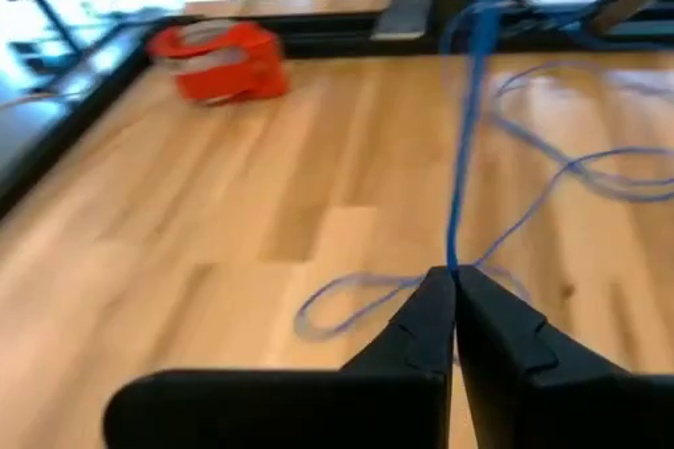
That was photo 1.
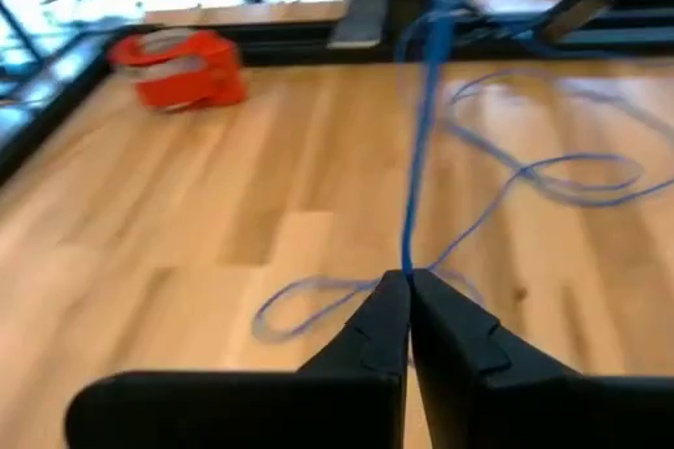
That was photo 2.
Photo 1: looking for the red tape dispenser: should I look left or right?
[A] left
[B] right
[A]
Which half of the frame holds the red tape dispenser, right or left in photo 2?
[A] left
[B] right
[A]
